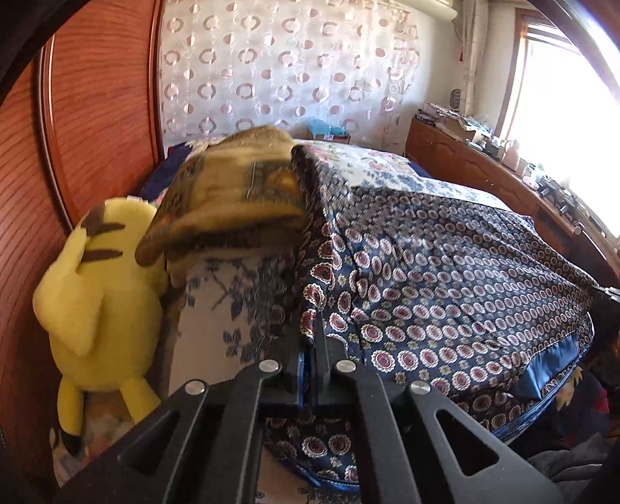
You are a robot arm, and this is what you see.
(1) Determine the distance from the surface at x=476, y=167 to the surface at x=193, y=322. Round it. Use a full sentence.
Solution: The surface at x=476, y=167 and the surface at x=193, y=322 sit about 187 cm from each other.
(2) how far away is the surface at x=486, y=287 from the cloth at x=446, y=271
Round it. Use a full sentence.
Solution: The 3D distance between the cloth at x=446, y=271 and the surface at x=486, y=287 comes to 6 cm.
